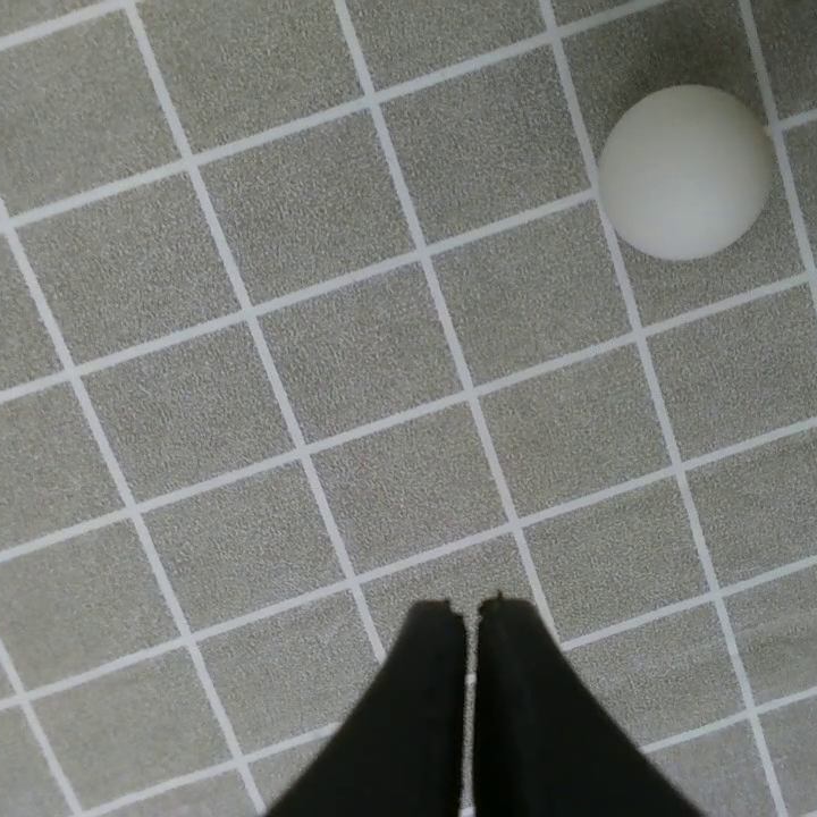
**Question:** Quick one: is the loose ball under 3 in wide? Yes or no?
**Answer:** Yes.

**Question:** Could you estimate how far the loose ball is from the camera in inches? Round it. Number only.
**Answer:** 9

